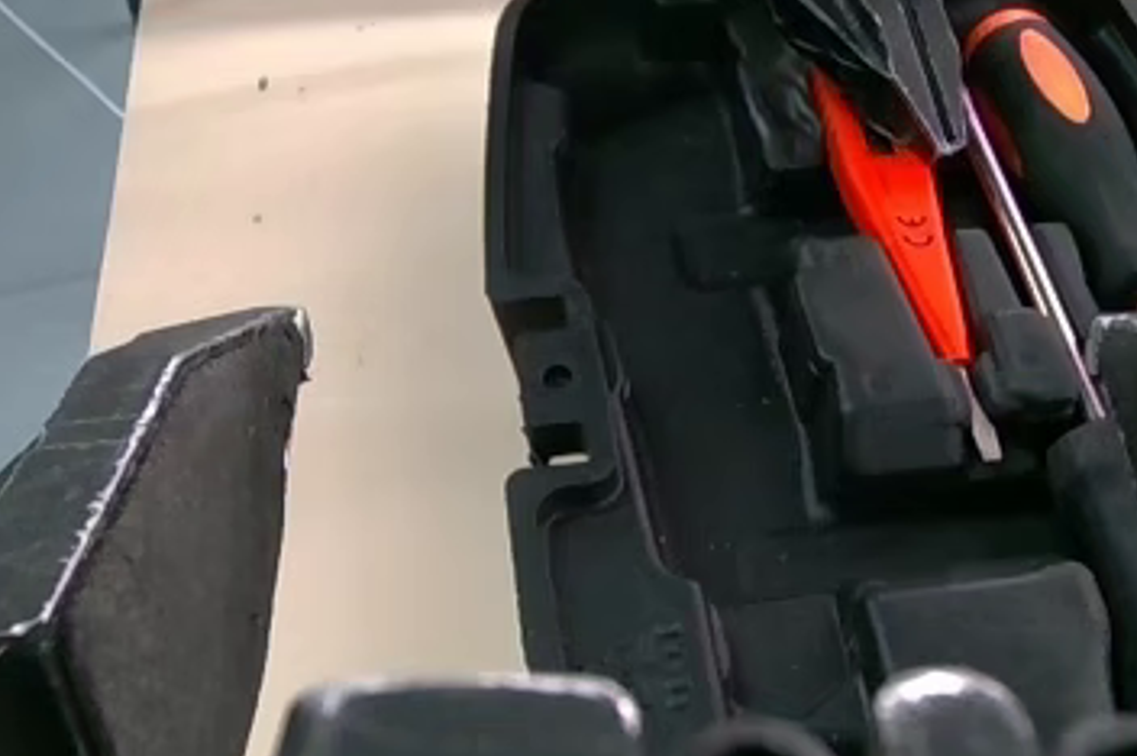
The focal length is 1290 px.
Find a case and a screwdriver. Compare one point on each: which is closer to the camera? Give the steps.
Case: at (767, 528), depth ≈ 21.2 cm
Screwdriver: at (1067, 143), depth ≈ 25.1 cm
Depths: 21.2 < 25.1
Closer: case
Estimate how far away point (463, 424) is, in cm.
23.6
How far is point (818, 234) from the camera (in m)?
0.259
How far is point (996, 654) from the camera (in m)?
0.179
